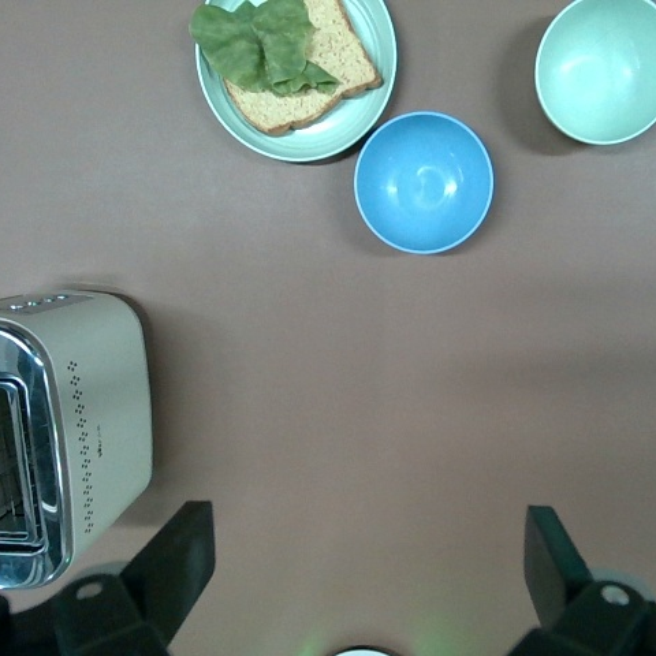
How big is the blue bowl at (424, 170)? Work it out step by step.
Real size ≈ 13.6 cm
Opposite edges: (423, 112), (423, 253)
Size in the image = 253 - 112 = 141 px
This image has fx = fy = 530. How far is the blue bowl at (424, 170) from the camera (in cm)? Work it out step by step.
Depth = focal length × real size / size in the image = 530 × 13.6 / 141 = 51.1 cm
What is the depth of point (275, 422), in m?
0.625
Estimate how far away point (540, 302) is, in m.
0.592
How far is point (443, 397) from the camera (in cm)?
61.5
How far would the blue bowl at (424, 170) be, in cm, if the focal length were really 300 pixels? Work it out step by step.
Depth = focal length × real size / size in the image = 300 × 13.6 / 141 = 28.9 cm
